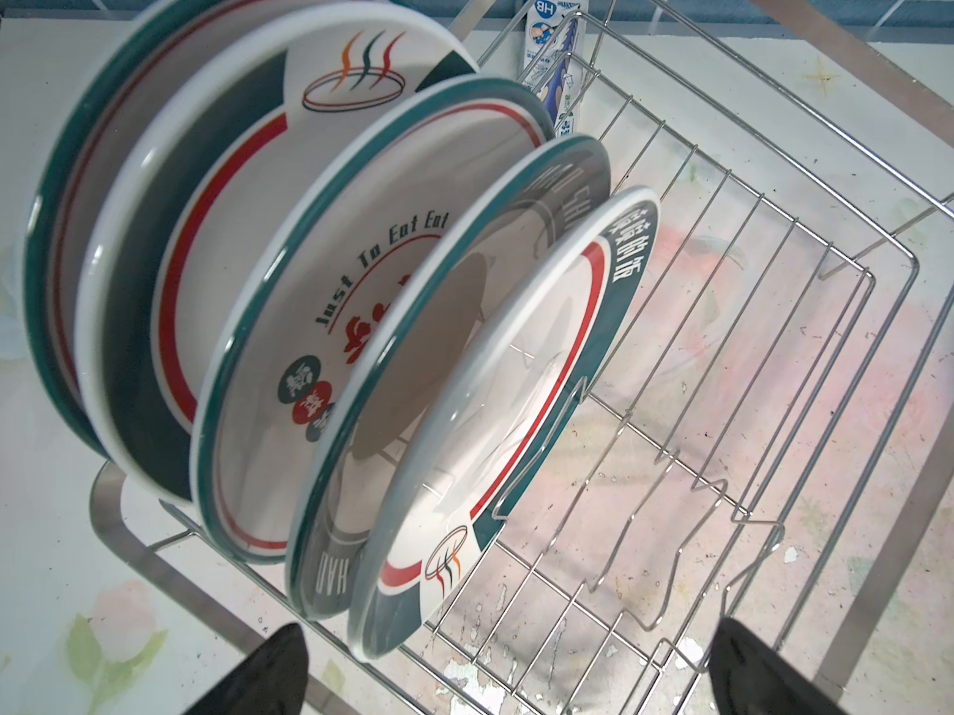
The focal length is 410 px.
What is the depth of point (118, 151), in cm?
9.7
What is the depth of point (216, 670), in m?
0.265
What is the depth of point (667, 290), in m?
0.315
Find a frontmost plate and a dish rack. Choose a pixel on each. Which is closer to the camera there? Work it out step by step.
Frontmost plate: at (519, 421), depth ≈ 21.4 cm
Dish rack: at (781, 281), depth ≈ 32.3 cm
Comparison: 21.4 < 32.3
Closer to the camera: frontmost plate
